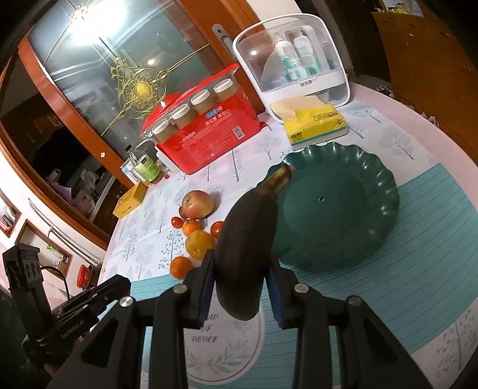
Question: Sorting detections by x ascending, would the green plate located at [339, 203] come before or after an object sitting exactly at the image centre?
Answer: after

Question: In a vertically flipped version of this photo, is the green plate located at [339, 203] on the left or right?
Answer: right

